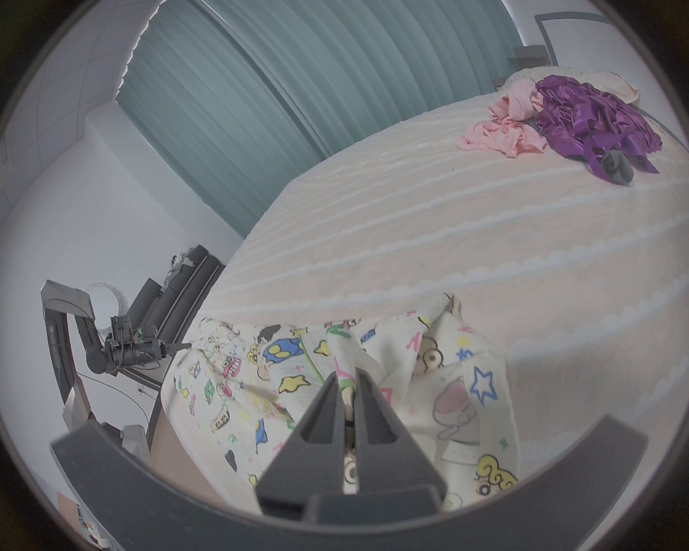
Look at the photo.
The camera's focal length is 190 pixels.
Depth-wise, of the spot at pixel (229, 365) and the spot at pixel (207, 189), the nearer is the spot at pixel (229, 365).
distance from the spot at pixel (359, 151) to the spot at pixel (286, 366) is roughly 909 mm
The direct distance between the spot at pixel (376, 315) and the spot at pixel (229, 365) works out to 250 mm.
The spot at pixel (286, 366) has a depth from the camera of 166 mm.
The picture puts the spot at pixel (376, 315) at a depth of 195 mm.
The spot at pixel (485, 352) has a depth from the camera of 106 mm.
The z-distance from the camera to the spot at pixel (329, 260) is 314 mm.
